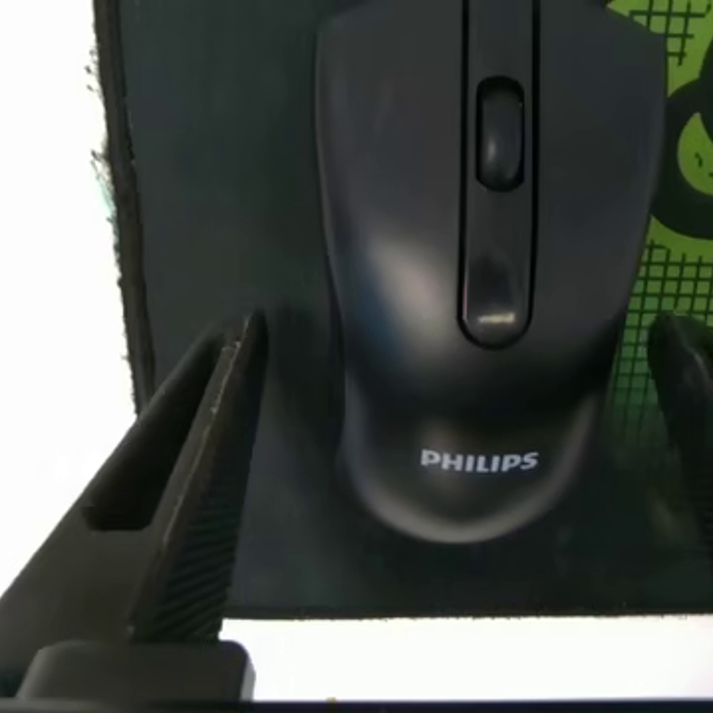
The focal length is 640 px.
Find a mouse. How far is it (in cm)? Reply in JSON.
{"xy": [491, 96], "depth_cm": 9.0}
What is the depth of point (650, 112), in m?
0.095
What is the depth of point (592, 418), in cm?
11.2
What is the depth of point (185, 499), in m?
0.080
